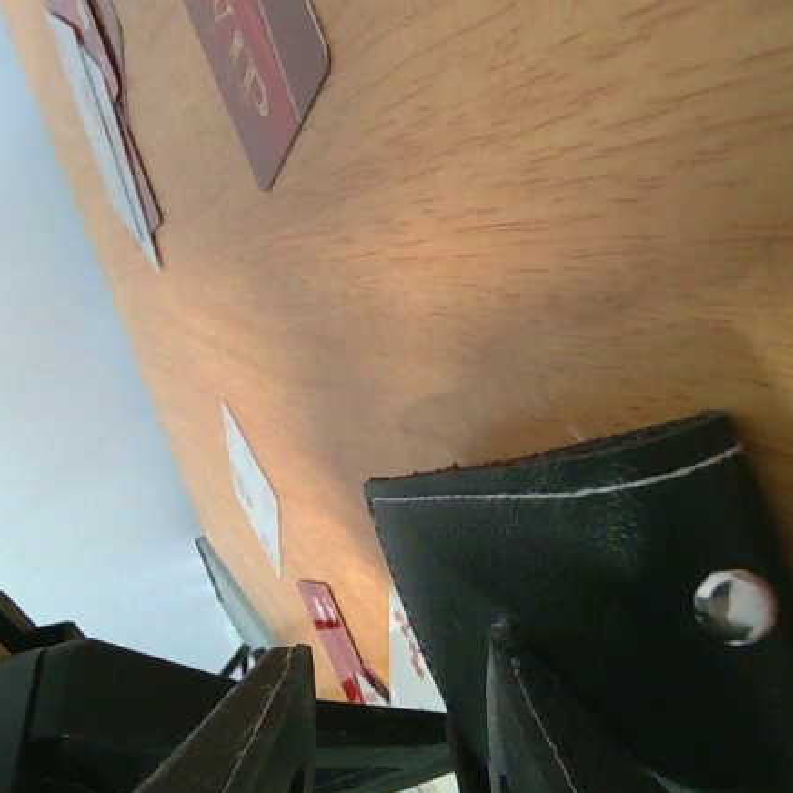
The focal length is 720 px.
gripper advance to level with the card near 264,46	0.072 m
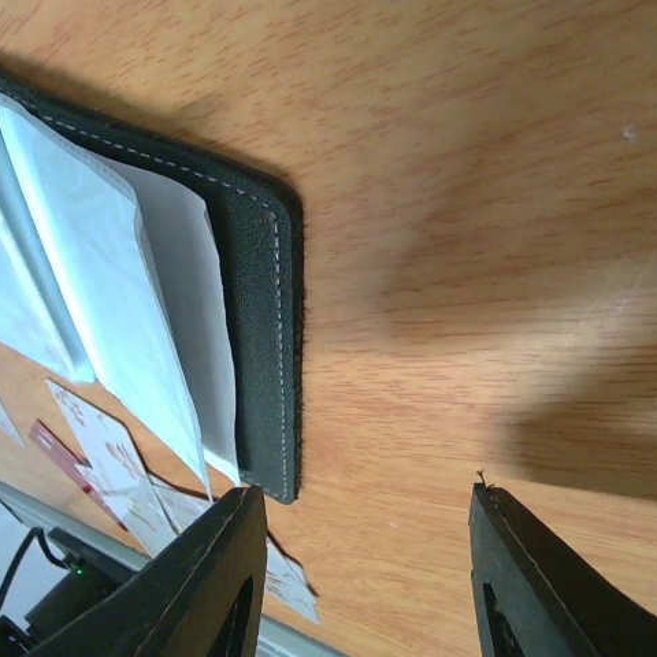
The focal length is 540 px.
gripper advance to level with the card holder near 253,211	0.017 m
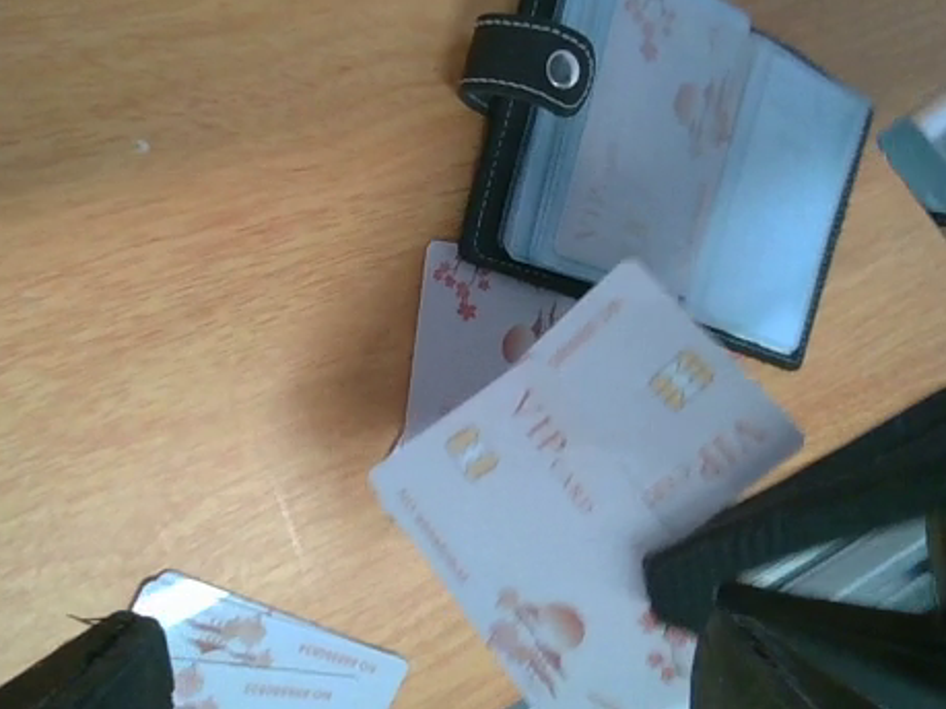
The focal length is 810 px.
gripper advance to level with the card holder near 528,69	0.152 m
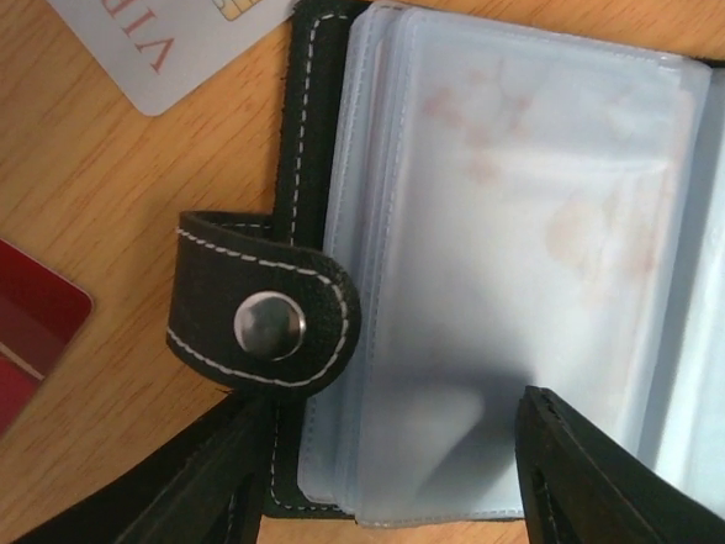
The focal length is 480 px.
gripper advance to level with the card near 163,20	0.024 m
